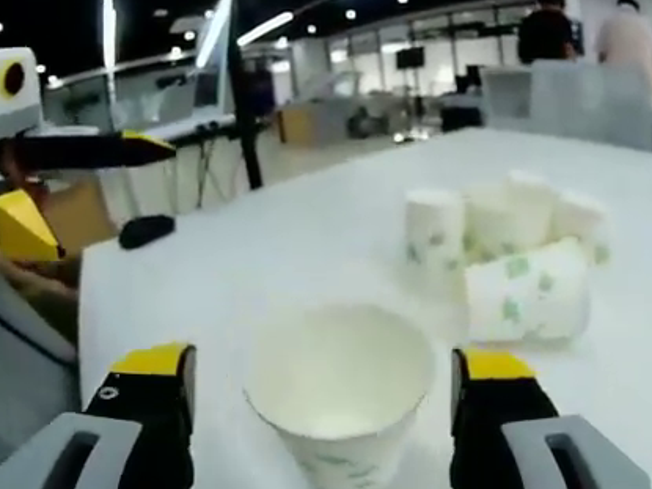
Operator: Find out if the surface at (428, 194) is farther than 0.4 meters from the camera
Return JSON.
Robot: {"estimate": false}
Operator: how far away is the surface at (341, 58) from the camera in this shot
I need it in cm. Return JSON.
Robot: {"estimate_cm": 513}
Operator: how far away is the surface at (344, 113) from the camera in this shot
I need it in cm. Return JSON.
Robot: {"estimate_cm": 520}
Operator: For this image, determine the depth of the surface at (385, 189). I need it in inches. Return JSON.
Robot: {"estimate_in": 22}
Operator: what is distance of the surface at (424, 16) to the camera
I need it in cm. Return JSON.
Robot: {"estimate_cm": 445}
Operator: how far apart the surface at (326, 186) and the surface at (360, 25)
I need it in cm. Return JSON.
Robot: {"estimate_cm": 558}
